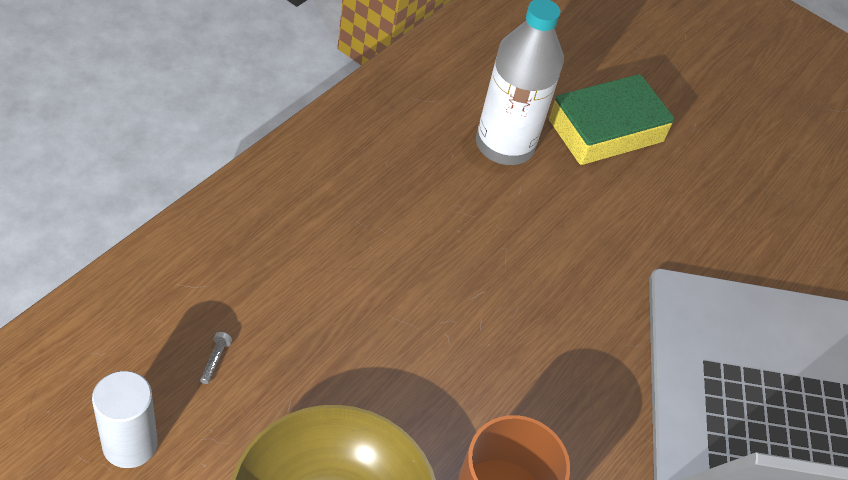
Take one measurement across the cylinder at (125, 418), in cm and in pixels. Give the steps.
True span ≈ 4.3 cm
Opposite edges: (97, 422), (154, 415)
Apparent span = √((154 - 97)² + (422 - 415)²) = 57 px
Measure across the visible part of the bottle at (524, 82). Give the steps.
True span ≈ 6.1 cm
Opposite edges: (493, 72), (553, 91)
Apparent span = √((553 - 493)² + (91 - 72)²) = 63 px
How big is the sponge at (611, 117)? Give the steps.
True span ≈ 11.7 cm
Opposite edges: (558, 133), (662, 103)
Apparent span = √((662 - 558)² + (133 - 103)²) = 108 px
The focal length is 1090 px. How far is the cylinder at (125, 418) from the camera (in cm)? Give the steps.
Distance = focal length × true span / apparent span = 1090 × 4.3 / 57 = 82.2 cm
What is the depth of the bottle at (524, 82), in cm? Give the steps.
Distance = focal length × true span / apparent span = 1090 × 6.1 / 63 = 105.5 cm
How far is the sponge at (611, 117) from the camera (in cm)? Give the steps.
Distance = focal length × true span / apparent span = 1090 × 11.7 / 108 = 118.1 cm
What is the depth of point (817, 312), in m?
1.06
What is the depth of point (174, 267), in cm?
100.2
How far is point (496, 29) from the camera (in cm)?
126.1
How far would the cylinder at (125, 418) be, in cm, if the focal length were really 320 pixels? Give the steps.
Distance = focal length × true span / apparent span = 320 × 4.3 / 57 = 24.1 cm
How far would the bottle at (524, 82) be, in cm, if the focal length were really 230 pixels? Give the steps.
Distance = focal length × true span / apparent span = 230 × 6.1 / 63 = 22.3 cm
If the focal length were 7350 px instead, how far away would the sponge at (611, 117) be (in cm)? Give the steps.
Distance = focal length × true span / apparent span = 7350 × 11.7 / 108 = 796.2 cm
